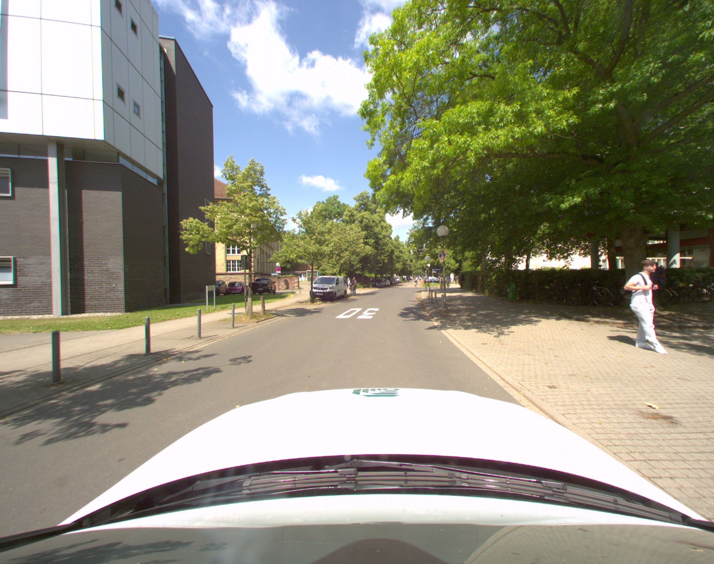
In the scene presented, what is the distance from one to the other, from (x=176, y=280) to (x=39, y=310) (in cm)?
691

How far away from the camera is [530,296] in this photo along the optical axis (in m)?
16.3

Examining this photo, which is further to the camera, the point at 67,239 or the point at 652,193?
the point at 67,239

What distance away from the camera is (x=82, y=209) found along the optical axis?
1387 cm

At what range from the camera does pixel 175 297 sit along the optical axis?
20.2 m

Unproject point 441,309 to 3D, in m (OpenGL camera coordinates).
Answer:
(3.86, -1.24, -12.82)

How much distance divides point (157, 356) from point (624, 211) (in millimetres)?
12229

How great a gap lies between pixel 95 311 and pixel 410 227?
78.7ft

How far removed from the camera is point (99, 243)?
14.0 meters

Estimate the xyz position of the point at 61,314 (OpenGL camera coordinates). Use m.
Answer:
(-12.82, -1.41, -13.26)

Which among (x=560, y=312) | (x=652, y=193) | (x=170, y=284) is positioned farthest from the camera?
(x=170, y=284)

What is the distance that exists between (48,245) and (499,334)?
19.0m

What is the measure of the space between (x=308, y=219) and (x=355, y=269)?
26046 mm

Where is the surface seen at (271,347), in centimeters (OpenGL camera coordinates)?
(-189, -146, -658)

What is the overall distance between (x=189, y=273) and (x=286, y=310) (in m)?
11.3

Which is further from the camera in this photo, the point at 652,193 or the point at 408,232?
the point at 408,232

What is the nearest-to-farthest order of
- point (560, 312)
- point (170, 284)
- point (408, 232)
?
point (560, 312)
point (170, 284)
point (408, 232)

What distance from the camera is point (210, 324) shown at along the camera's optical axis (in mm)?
10463

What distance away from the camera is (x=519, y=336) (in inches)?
276

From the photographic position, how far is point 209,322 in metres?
10.8

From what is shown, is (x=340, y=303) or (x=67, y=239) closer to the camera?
(x=67, y=239)

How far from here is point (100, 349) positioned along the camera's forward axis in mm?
6928

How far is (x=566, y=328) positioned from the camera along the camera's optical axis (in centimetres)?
756
